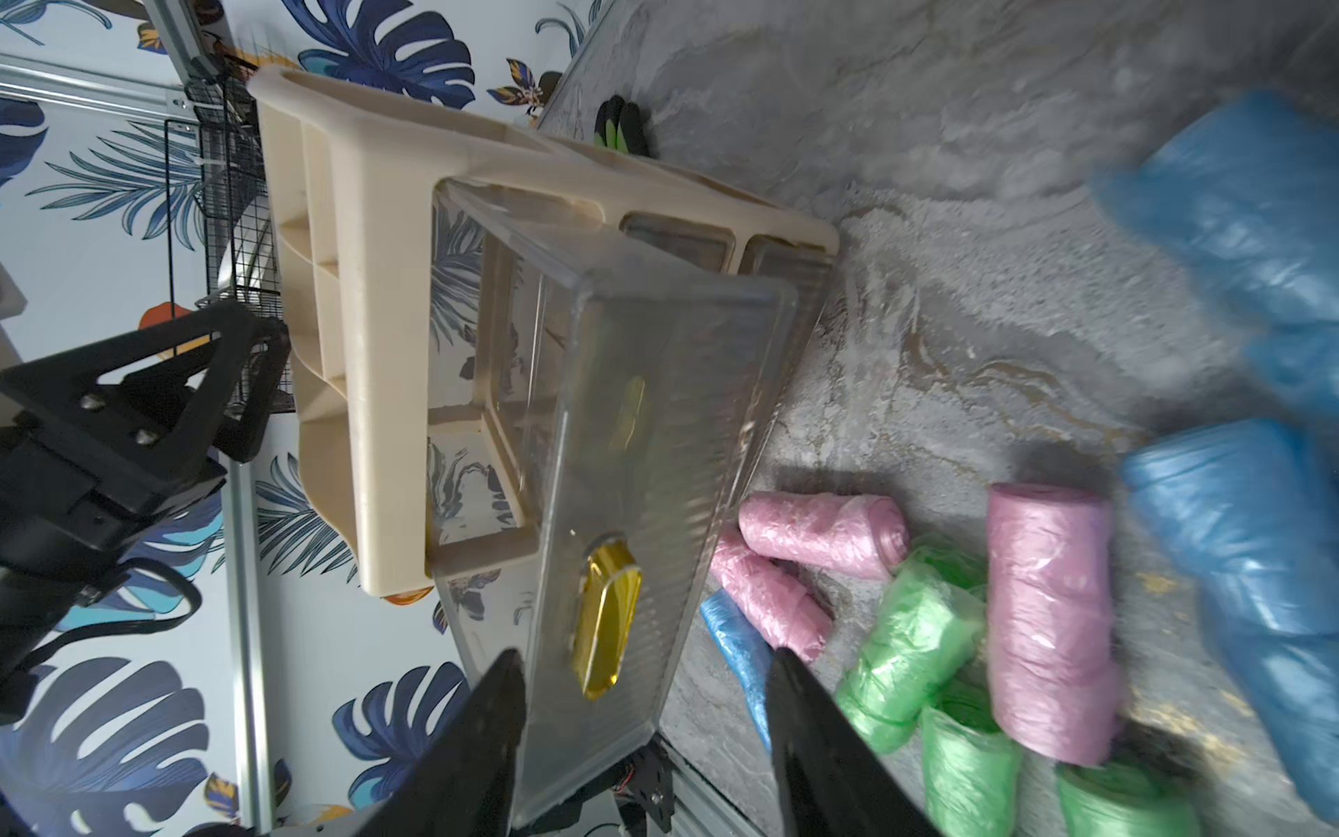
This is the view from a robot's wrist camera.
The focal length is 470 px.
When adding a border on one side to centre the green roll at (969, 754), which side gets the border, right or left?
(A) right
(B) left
A
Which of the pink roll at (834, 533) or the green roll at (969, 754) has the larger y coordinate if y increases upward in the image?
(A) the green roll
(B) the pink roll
B
